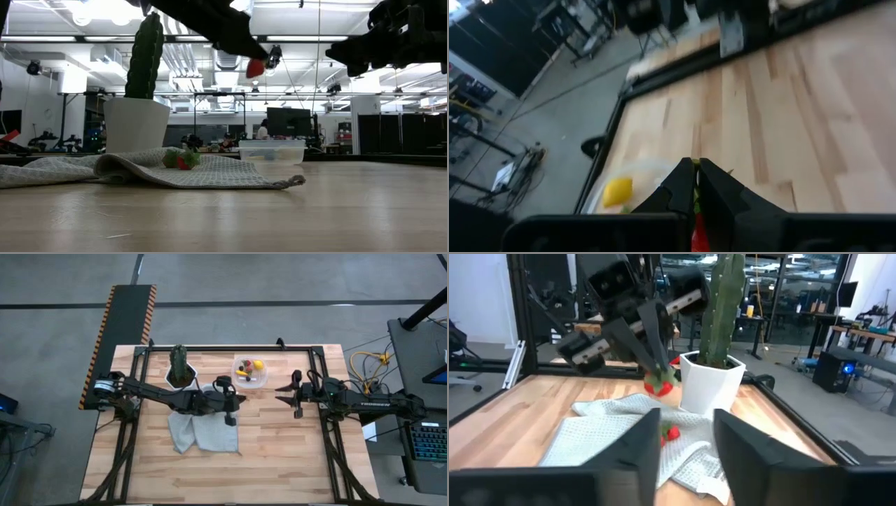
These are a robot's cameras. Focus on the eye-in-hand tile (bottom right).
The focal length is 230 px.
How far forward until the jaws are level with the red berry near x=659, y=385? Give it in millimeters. That'd be 124 mm.
